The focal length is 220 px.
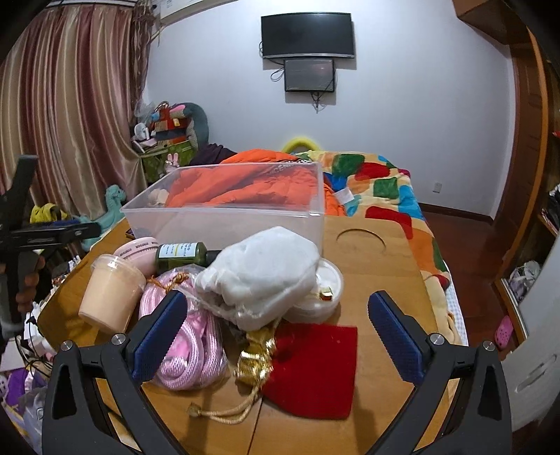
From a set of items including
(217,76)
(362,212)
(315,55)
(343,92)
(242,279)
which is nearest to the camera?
(242,279)

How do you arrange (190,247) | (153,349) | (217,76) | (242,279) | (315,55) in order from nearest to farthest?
1. (153,349)
2. (242,279)
3. (190,247)
4. (315,55)
5. (217,76)

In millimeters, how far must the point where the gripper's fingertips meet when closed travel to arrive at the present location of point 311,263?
36

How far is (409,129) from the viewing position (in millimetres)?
1404

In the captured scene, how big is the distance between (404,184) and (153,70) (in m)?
2.498

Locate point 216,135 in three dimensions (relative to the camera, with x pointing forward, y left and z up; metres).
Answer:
(1.849, 0.563, 0.916)

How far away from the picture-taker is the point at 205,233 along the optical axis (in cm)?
23.4

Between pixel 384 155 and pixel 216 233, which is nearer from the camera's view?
pixel 216 233

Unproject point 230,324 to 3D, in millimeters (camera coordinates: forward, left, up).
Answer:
(163, 37, -75)

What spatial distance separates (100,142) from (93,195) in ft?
1.535

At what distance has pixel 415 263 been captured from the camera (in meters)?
0.235

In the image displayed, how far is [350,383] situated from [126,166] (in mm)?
2144

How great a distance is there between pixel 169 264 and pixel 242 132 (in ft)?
6.077

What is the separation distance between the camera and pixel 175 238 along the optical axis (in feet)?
0.813

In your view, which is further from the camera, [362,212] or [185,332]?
[362,212]

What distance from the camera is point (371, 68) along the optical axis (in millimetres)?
1217

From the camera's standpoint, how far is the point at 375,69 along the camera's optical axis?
47.76 inches

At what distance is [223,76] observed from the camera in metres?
1.521

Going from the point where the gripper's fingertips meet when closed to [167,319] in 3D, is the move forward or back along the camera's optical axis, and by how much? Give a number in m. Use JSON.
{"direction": "back", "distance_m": 0.050}

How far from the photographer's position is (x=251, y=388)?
5.21 inches

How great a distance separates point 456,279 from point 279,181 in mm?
1393

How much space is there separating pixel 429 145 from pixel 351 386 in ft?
6.590

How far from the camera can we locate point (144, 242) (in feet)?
0.650

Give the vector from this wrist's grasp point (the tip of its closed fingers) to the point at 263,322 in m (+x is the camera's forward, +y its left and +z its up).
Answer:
(0.011, 0.010, -0.026)

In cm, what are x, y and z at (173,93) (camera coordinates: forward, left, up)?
(167.0, 103.1, 140.5)

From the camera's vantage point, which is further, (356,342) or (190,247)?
(190,247)

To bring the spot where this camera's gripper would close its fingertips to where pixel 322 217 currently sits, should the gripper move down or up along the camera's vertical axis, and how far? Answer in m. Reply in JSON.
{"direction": "up", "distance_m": 0.050}
